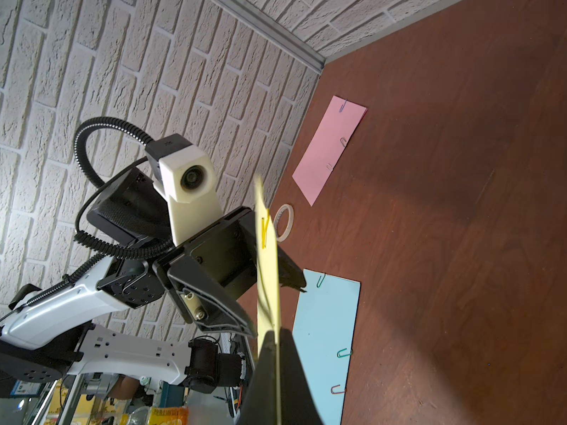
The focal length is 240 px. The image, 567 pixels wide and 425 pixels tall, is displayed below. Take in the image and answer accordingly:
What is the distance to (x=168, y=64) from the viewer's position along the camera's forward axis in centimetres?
60.2

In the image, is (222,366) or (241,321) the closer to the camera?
(241,321)

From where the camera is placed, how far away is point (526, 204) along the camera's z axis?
0.701 ft

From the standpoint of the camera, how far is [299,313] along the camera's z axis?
0.449 m

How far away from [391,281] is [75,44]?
785 mm

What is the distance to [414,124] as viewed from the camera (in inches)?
13.50

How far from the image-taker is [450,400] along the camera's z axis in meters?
0.222

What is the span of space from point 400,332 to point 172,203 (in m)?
0.274

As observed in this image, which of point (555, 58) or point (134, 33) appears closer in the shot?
point (555, 58)

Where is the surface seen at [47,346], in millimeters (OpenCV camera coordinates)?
(-357, 189, 357)

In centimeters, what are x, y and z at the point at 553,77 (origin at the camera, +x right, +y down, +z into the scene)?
(24.8, -11.6, 22.2)

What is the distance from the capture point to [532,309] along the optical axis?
0.193 meters

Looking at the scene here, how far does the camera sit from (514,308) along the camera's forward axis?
202 millimetres

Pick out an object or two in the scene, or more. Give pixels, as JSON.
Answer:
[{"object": "yellow sheet", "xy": [268, 294]}, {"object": "yellow paperclip", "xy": [265, 228]}]

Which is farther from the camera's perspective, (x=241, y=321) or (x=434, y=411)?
(x=434, y=411)

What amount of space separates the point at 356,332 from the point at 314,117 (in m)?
0.484

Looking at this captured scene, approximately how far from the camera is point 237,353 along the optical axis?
1.960ft

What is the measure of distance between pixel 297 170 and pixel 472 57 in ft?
1.272
